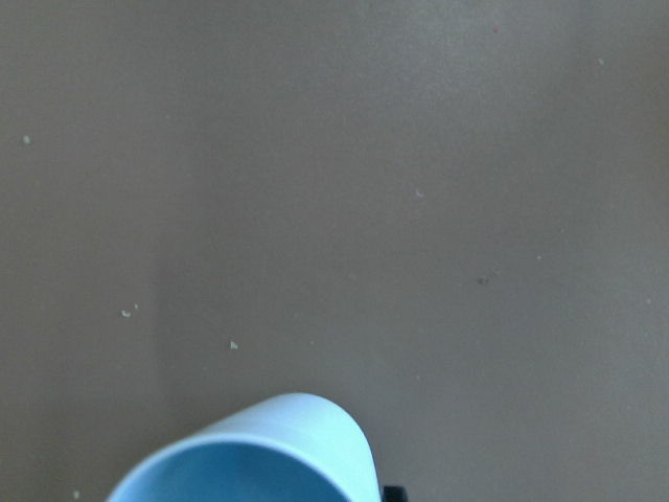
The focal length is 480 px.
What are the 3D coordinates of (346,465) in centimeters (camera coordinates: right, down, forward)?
(0.4, 7.2, 16.0)

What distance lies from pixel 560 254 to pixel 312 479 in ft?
0.447

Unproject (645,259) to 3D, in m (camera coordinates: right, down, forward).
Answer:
(0.126, 0.004, 0.196)

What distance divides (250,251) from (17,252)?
0.323 ft

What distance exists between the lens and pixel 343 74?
20.1 centimetres

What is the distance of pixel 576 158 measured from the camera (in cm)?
19.8

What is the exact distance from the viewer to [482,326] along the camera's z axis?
7.76 inches

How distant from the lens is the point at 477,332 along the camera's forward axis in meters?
0.197

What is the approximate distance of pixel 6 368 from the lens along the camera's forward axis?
20.1 cm

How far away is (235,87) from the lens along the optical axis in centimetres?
20.1

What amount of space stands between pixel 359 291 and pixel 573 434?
104 millimetres

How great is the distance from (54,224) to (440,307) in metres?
0.164

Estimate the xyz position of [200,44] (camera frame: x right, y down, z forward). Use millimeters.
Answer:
(-57, -86, 202)

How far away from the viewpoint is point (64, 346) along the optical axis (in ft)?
0.659

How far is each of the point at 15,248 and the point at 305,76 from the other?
0.464 ft

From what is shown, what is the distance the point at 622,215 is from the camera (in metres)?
0.197

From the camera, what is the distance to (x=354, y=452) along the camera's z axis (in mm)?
175

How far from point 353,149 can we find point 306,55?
44mm
